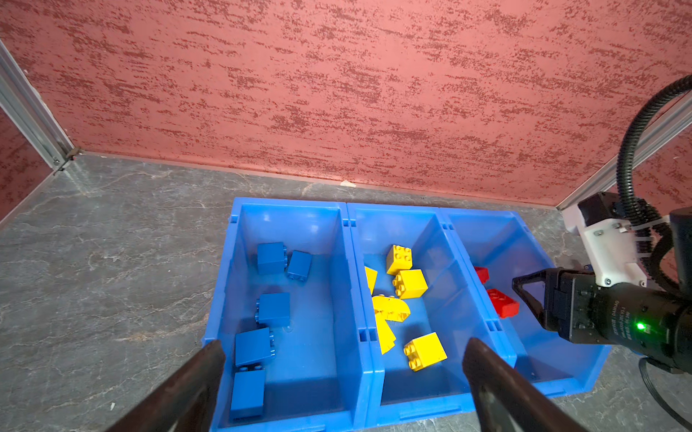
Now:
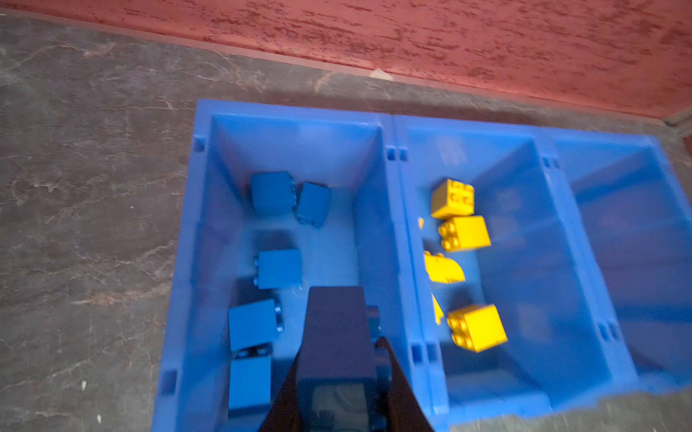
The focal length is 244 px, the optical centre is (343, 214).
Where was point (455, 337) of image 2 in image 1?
[410, 363]
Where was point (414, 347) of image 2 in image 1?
[361, 332]
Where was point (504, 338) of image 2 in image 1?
[445, 357]
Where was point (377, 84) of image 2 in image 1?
[344, 189]
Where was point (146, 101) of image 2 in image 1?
[187, 203]
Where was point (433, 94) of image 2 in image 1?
[383, 194]
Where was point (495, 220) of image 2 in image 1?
[429, 272]
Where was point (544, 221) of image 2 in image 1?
[449, 263]
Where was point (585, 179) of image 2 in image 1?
[488, 243]
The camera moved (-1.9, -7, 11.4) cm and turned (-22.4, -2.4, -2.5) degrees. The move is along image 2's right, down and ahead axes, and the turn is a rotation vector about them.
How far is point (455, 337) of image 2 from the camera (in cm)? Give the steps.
Match in image 1: (410, 363)
Lens distortion: small, but non-square pixels can throw off triangulation
Depth by eye ≈ 25.8 cm
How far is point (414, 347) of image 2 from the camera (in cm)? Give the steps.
Match in image 1: (361, 332)
Lens distortion: small, but non-square pixels can throw off triangulation
Depth by eye ≈ 15.9 cm
